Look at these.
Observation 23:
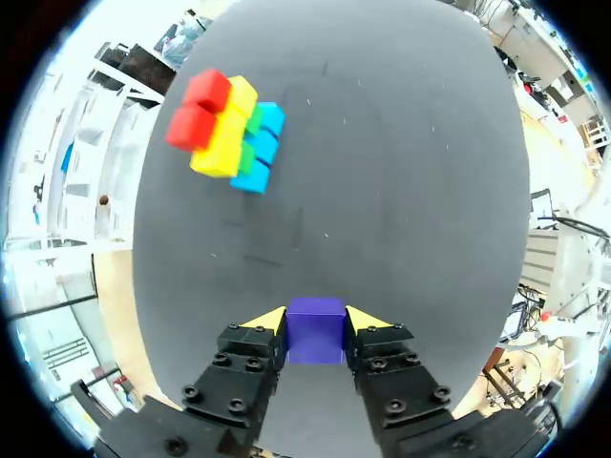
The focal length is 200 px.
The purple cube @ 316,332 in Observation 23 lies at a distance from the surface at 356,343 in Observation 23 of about 0.030 meters.
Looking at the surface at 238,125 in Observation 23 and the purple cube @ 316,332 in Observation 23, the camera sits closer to the purple cube @ 316,332 in Observation 23.
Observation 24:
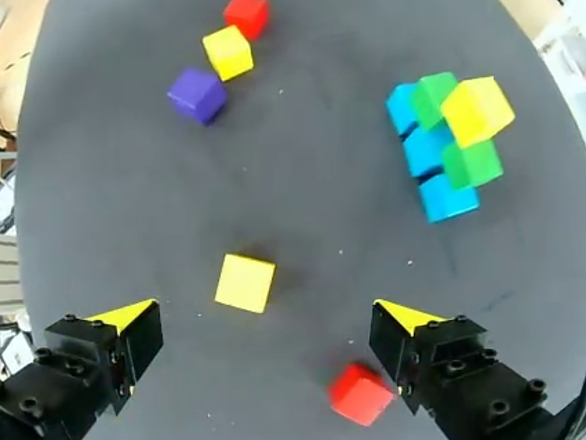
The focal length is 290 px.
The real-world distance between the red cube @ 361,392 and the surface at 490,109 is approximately 0.183 meters.
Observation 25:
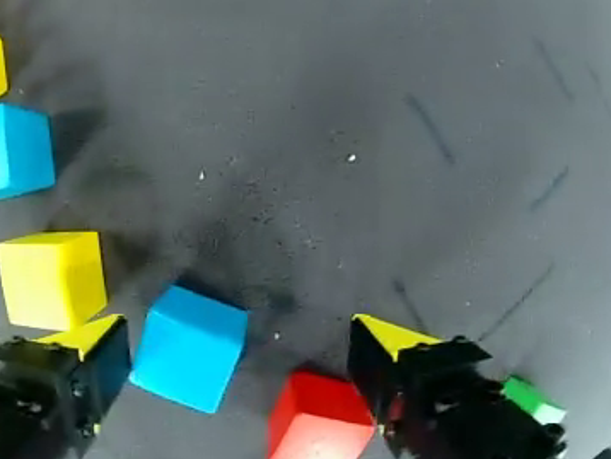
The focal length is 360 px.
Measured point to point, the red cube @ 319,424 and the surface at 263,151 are 0.095 meters apart.
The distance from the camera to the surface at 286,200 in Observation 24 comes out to 0.207 meters.
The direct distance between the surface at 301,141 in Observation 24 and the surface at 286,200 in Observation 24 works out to 0.047 meters.
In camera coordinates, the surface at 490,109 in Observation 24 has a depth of 0.126 meters.
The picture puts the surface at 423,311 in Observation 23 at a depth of 0.200 meters.
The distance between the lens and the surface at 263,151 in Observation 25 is 0.124 meters.
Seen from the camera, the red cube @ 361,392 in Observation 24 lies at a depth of 0.158 meters.
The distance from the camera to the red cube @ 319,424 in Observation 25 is 0.106 meters.
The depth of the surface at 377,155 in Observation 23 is 0.204 meters.
